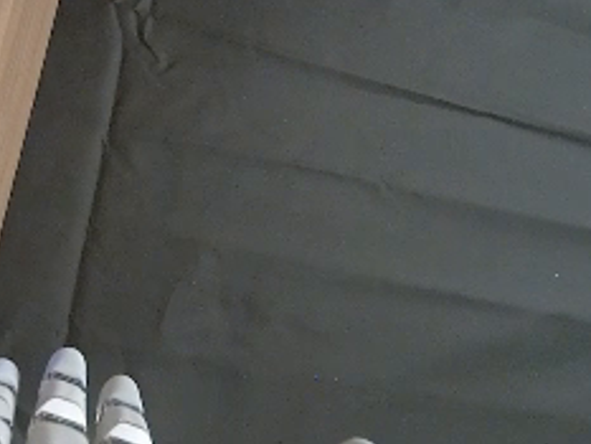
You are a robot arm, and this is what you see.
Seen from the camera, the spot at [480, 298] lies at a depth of 26.3 inches.
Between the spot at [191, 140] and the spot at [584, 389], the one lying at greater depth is the spot at [584, 389].
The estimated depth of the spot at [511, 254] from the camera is 26.9 inches.
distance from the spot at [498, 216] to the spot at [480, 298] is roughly 3.1 inches
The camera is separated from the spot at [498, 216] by 26.7 inches.
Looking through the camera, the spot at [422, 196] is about 25.6 inches away.
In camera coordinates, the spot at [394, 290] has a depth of 25.0 inches.
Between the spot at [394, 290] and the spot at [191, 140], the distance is 9.9 inches.
